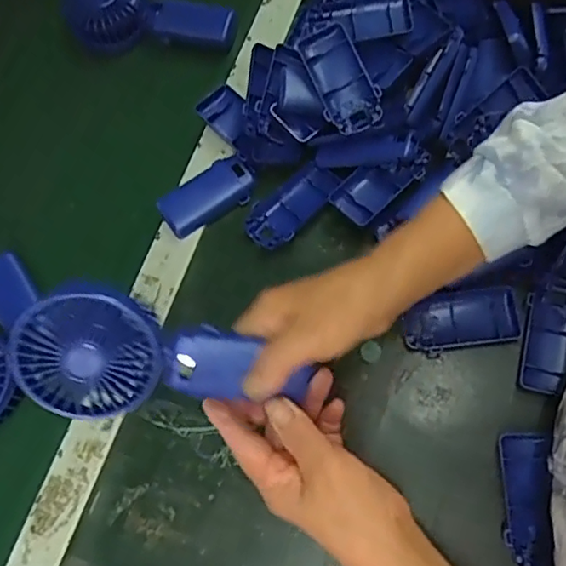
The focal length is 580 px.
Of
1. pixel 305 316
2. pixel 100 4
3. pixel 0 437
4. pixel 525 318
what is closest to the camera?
pixel 305 316

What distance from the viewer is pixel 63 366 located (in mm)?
368

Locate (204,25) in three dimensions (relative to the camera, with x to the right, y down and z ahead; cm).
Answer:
(-7.9, -25.9, 57.6)

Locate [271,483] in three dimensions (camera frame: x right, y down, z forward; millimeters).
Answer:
(-7, 126, 376)

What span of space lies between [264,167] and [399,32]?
0.552 feet

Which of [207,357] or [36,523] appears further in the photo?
[36,523]

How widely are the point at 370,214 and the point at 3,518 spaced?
0.40 m

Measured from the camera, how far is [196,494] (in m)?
0.48

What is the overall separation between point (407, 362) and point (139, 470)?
0.24 m

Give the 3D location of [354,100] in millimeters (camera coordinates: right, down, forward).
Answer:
(61, -157, 489)

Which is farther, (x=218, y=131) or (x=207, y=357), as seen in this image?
(x=218, y=131)

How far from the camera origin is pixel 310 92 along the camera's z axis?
49.1 centimetres

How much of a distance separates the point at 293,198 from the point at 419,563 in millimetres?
311

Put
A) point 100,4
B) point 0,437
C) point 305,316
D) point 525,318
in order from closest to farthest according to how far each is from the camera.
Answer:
1. point 305,316
2. point 525,318
3. point 0,437
4. point 100,4

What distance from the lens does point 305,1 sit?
1.888 feet

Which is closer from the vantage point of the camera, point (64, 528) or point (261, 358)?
point (261, 358)

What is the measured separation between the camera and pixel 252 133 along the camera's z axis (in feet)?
1.67

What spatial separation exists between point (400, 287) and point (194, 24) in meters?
0.37

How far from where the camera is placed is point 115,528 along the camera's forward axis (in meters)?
0.48

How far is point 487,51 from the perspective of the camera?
19.45 inches

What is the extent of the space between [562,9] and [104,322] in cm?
48.2

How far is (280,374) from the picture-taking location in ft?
1.21

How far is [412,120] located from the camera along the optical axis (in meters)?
0.49
